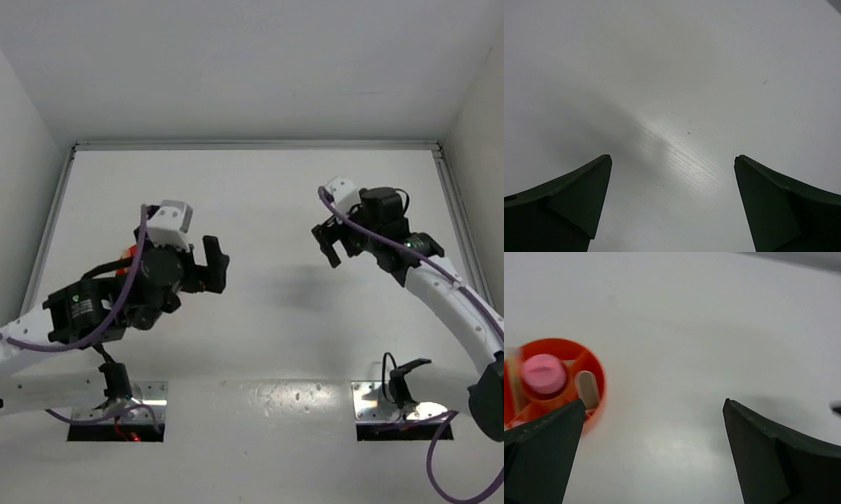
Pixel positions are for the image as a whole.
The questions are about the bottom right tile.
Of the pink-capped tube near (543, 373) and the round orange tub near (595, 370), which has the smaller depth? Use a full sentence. In the comparison between the pink-capped tube near (543, 373) and the round orange tub near (595, 370), the closer to the camera is the pink-capped tube.
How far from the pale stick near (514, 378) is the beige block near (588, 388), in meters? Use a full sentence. The distance of the beige block near (588, 388) from the pale stick near (514, 378) is about 0.103 meters.
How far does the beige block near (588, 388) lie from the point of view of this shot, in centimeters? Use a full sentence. The beige block near (588, 388) lies at roughly 37.3 centimeters from the camera.
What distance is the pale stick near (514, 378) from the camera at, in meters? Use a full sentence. The pale stick near (514, 378) is at a depth of 0.334 meters.
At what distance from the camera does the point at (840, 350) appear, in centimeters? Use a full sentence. In this image, the depth of the point at (840, 350) is roughly 61.1 centimeters.
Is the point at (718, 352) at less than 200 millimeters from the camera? No.
